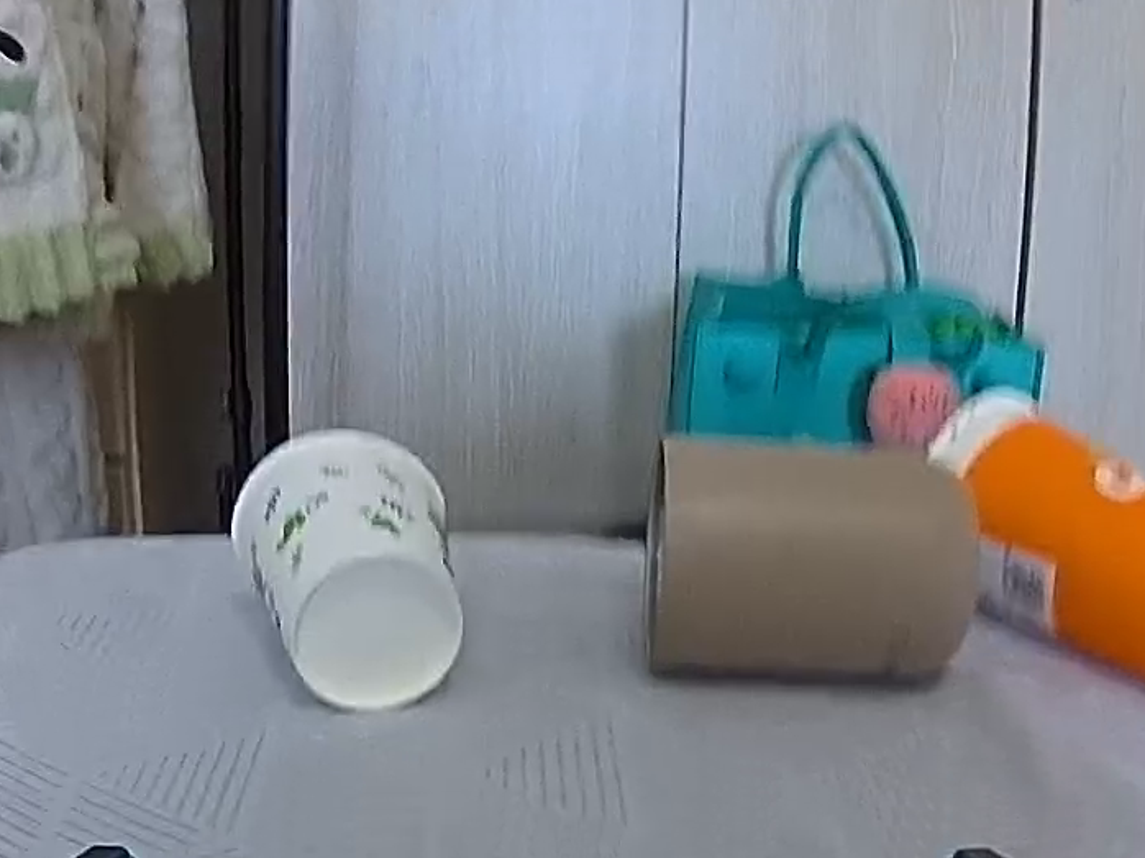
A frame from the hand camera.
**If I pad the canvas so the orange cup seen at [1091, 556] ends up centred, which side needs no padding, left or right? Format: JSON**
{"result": "left"}

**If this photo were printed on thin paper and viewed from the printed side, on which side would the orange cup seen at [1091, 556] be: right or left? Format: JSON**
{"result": "right"}

